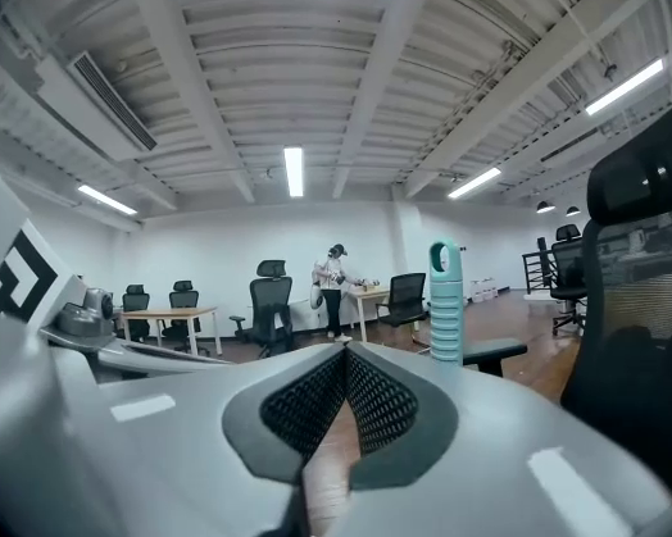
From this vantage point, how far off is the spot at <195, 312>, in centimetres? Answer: Approximately 226.7 cm.
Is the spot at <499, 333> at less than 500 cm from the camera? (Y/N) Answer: Y.
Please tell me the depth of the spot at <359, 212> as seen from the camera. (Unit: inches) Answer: I'd say 151.9 in.
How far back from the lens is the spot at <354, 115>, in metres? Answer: Roughly 1.849 m.
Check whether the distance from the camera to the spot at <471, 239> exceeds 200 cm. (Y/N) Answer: Y.
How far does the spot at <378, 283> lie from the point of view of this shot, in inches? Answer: Around 126.4 in.
